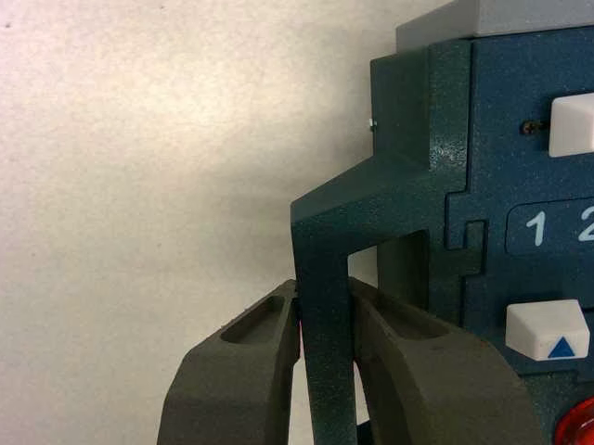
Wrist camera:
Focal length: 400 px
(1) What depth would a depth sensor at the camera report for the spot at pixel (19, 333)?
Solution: 21.4 cm
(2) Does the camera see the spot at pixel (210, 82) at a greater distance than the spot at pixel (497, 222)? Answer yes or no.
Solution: Yes
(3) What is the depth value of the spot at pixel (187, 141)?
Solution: 18.1 cm
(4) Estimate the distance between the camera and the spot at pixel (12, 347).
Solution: 21.7 cm
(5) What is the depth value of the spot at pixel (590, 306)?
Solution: 12.4 cm
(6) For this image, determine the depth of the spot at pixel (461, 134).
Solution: 10.9 cm
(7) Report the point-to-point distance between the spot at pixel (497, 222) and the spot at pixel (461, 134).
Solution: 2.8 cm
